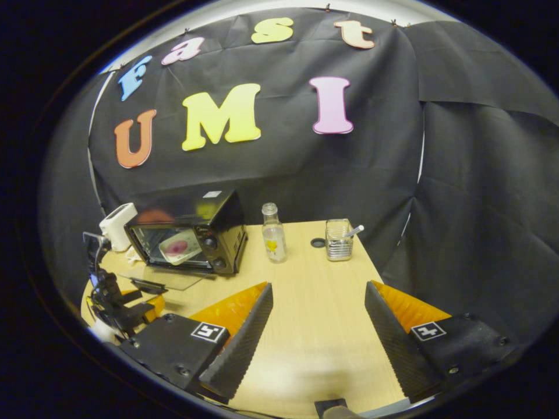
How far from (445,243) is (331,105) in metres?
0.857

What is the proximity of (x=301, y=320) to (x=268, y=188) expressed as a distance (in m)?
0.619

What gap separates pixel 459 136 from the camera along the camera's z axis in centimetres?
41.4

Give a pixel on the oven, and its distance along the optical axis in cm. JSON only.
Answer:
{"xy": [223, 224], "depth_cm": 48.3}

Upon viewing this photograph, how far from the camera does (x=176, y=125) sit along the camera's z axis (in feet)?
2.218

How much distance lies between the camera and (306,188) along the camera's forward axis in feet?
2.675

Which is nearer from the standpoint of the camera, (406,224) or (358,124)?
(358,124)

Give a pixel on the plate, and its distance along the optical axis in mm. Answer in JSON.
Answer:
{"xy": [179, 247], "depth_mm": 541}

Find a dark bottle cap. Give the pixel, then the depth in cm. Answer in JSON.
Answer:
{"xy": [318, 243], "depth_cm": 60.1}

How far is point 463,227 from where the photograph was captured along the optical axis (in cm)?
45.8

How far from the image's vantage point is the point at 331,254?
51.3cm

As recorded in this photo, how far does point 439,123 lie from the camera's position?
503mm

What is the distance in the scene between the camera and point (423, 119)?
1.958 ft

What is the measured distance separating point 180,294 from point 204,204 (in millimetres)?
310

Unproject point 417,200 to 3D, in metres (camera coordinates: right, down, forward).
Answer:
(0.686, -0.058, 0.755)

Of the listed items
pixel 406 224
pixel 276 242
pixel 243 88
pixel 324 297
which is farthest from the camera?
pixel 406 224

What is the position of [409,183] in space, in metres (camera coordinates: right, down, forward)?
(0.638, -0.159, 0.762)

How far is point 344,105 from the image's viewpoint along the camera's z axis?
650mm

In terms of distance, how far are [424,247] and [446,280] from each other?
239 mm

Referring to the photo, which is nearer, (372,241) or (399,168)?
(399,168)
